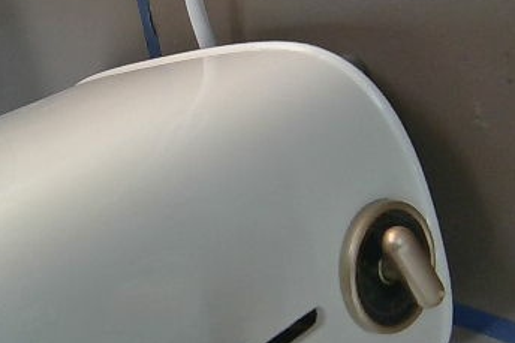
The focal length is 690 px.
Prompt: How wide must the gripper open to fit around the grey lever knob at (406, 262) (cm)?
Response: 1.4 cm

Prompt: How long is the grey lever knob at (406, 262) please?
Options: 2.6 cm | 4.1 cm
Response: 2.6 cm

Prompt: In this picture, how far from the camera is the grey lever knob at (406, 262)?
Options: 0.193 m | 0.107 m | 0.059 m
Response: 0.193 m

